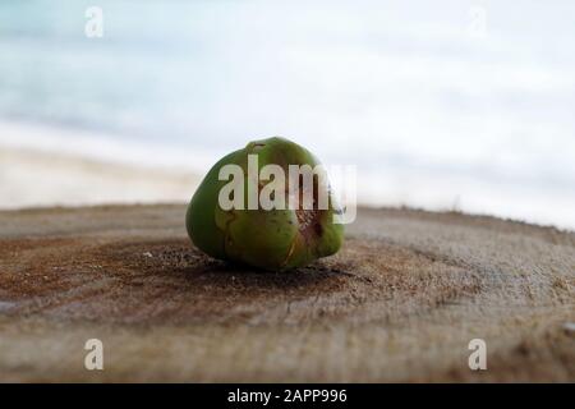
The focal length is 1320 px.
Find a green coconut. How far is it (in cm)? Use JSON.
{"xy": [263, 224], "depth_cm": 58.5}
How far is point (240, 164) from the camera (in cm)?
60.0
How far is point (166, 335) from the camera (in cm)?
51.3
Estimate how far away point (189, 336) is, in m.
0.51
